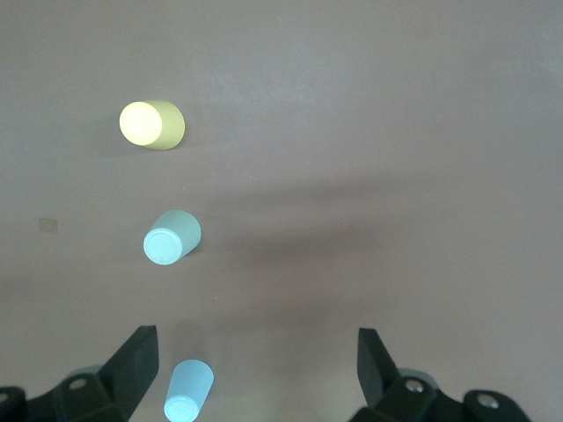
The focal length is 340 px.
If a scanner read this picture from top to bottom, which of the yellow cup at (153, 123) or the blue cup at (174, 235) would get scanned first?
the yellow cup
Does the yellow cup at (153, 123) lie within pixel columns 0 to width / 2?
yes
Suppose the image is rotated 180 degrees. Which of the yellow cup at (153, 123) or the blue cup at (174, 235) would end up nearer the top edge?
the blue cup
